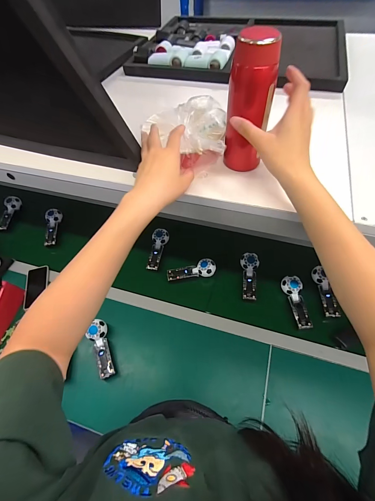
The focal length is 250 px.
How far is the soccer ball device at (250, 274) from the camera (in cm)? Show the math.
Opposite edges: (249, 252), (249, 300)
Real size ≈ 16.3 cm
Apparent size = 300 - 252 = 48 px
Distance = focal length * real size / apparent size = 250 * 16.3 / 48 = 84.9 cm
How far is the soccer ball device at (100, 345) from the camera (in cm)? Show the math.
Opposite edges: (94, 319), (105, 379)
Real size ≈ 18.4 cm
Apparent size = sqrt((105 - 94)^2 + (379 - 319)^2) = 61 px
Distance = focal length * real size / apparent size = 250 * 18.4 / 61 = 75.4 cm
